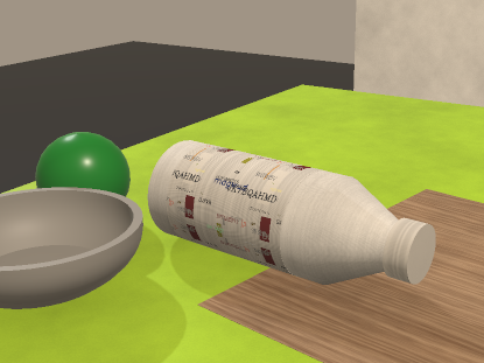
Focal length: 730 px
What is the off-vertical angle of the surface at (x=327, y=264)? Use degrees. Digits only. 17
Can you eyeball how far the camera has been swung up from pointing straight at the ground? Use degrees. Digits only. 71
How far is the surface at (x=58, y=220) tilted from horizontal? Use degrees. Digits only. 57
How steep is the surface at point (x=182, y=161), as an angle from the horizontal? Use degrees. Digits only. 34
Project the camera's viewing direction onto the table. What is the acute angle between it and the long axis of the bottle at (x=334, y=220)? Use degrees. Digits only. 49
